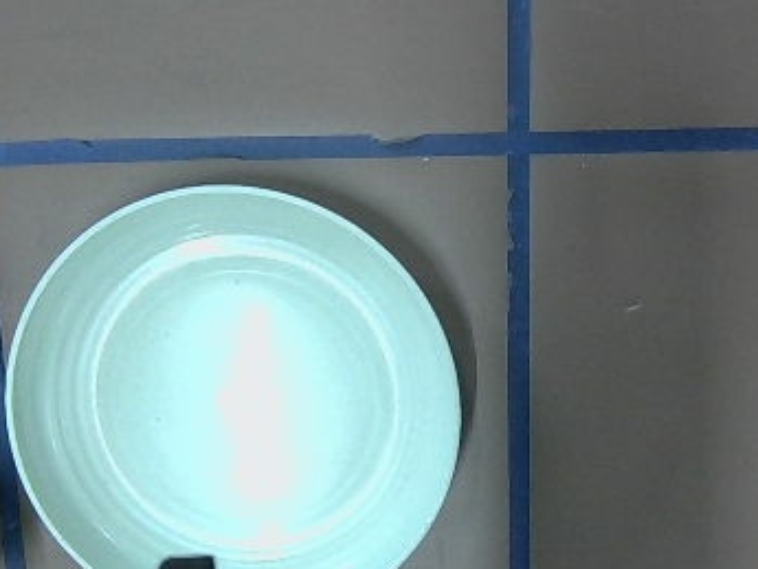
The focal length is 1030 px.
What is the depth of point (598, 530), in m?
0.479
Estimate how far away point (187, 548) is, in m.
0.472
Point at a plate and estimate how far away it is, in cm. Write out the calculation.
Pixel: (231, 389)
Edge pixels: (13, 343), (454, 463)
Size in pixels = √((454 − 13)² + (463 − 343)²) = 457 px
Actual size ≈ 19.6 cm
Depth = focal length × actual size / size in pixels = 1030 × 19.6 / 457 = 44.2 cm
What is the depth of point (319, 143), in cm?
44.6
